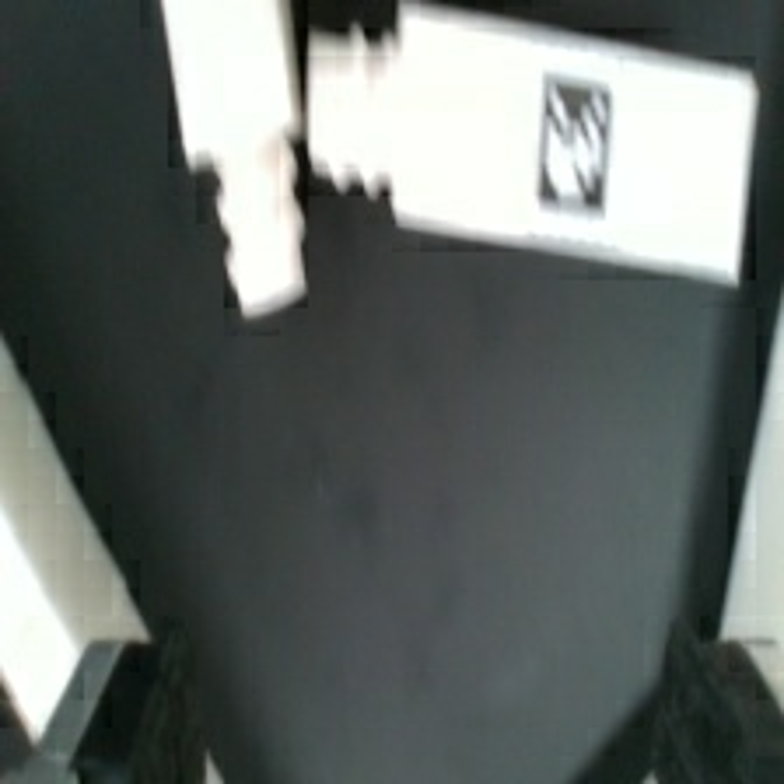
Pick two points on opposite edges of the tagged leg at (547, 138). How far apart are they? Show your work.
Real size ≈ 13.6 cm
Edges: (309, 98), (748, 173)
Apparent size = √((748 − 309)² + (173 − 98)²) = 445 px
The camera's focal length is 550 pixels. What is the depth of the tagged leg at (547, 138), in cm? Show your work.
Distance = focal length × real size / apparent size = 550 × 13.6 / 445 = 16.8 cm
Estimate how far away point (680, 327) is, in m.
0.197
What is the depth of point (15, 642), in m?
0.173
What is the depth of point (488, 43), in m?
0.165
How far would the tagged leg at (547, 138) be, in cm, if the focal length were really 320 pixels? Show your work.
Distance = focal length × real size / apparent size = 320 × 13.6 / 445 = 9.8 cm
